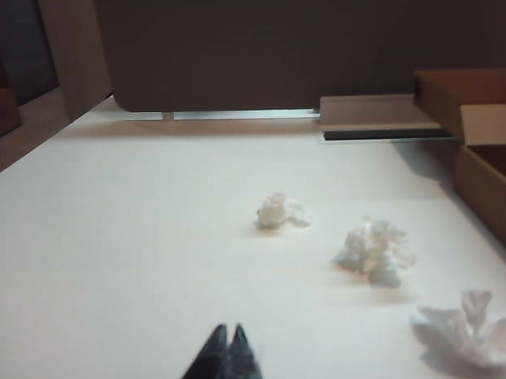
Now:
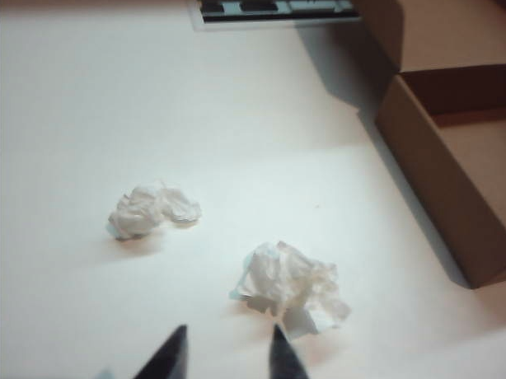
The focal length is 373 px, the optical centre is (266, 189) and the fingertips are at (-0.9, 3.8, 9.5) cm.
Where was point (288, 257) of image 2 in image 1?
[371, 224]
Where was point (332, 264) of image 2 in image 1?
[403, 232]
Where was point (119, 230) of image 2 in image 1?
[261, 217]
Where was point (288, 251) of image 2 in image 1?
[371, 221]
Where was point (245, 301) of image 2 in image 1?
[340, 265]
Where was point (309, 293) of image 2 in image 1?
[385, 247]
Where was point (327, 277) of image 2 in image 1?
[399, 238]
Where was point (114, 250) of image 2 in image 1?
[254, 233]
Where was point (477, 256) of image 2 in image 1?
out of view
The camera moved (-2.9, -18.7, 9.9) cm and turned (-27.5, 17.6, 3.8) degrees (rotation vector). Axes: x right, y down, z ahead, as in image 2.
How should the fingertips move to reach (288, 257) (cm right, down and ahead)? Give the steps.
Same point in image 1: (371, 224)
Lens distortion: small
With the camera's turn undone = (371, 224) rotated by (27.5, -17.6, -3.8) degrees = (251, 35)
Shift in y = 35 - 257 = -222 px
Pixels from centre = 35 - 189 = -154 px
Depth = (focal length * move down - pixels from centre * move ahead) / shift = (373 * (-18.7) - (-154) * 9.9) / (-222) = (-6975.1 - (-1524.6)) / (-222) = -5450.5 / (-222) = 24.6 cm
Right of the camera = (x - centre x) * depth / focal length = (288 - 266) * 24.6 / 373 = 1.5 cm
Down from the camera = (y - centre y) * depth / focal length = (257 - 189) * 24.6 / 373 = 4.5 cm
From the fingertips = (right, down, depth) - fingertips = (1.5, 4.5, 24.6) - (-0.9, 3.8, 9.5) = (2.4, 0.7, 15.1) cm
Between the fingers? no
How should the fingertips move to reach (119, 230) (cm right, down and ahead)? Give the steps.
Same point in image 1: (261, 217)
Lens distortion: small
With the camera's turn undone = (261, 217) rotated by (27.5, -17.6, -3.8) degrees = (130, 28)
Shift in y = 28 - 230 = -202 px
Pixels from centre = 28 - 189 = -161 px
Depth = (focal length * move down - pixels from centre * move ahead) / shift = (373 * (-18.7) - (-161) * 9.9) / (-202) = (-6975.1 - (-1593.9)) / (-202) = -5381.2 / (-202) = 26.6 cm
Right of the camera = (x - centre x) * depth / focal length = (119 - 266) * 26.6 / 373 = -10.5 cm
Down from the camera = (y - centre y) * depth / focal length = (230 - 189) * 26.6 / 373 = 2.9 cm
From the fingertips = (right, down, depth) - fingertips = (-10.5, 2.9, 26.6) - (-0.9, 3.8, 9.5) = (-9.6, -0.9, 17.1) cm
Between the fingers? no
